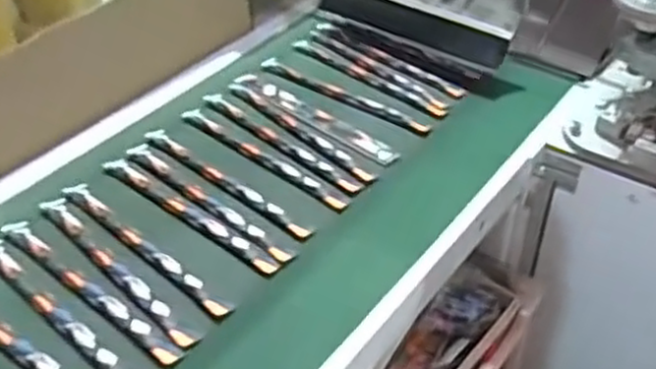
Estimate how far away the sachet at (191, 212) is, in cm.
72.4
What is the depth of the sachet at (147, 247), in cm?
69.2
